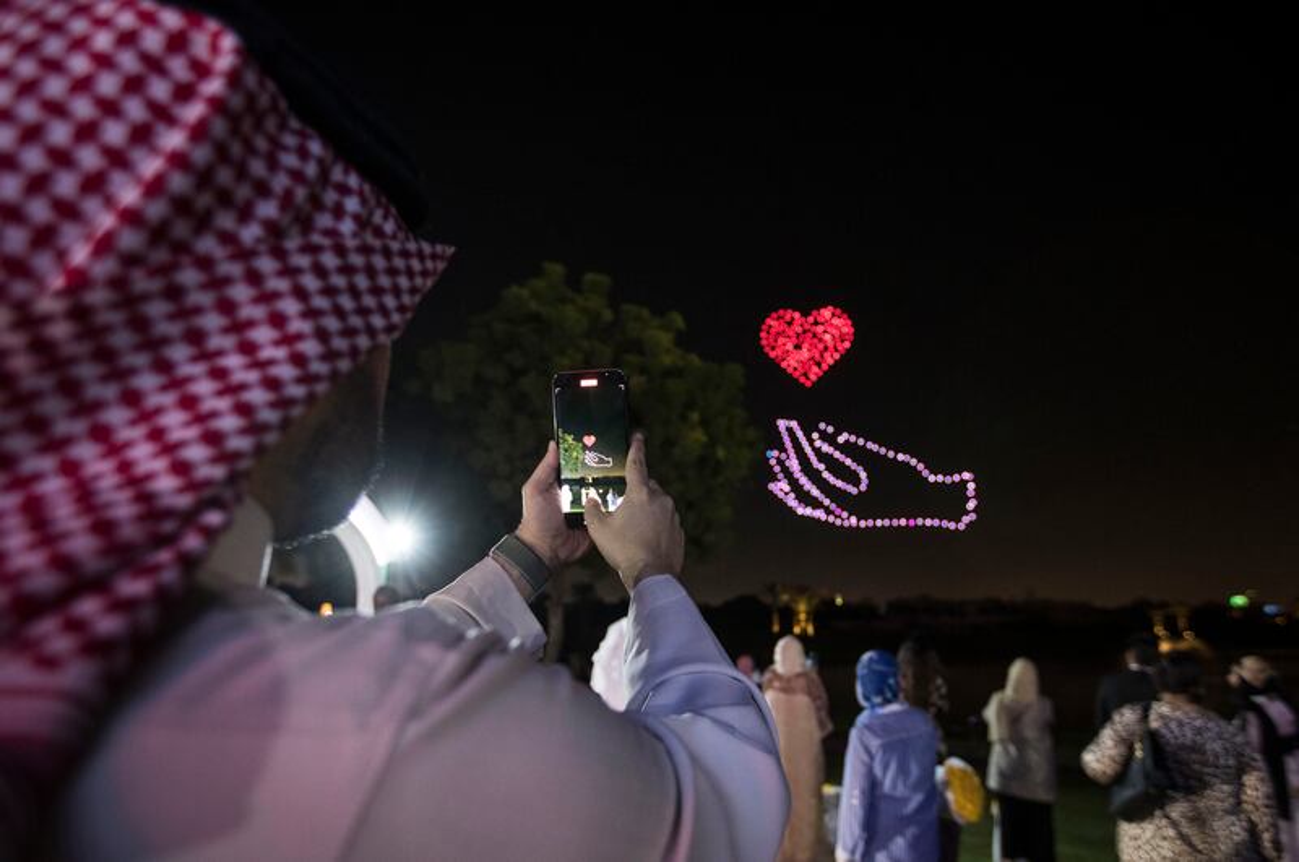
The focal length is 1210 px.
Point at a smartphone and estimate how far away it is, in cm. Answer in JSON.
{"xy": [591, 439], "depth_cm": 116.0}
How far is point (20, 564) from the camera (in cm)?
57.2
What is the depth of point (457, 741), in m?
0.611
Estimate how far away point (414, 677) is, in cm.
61.5
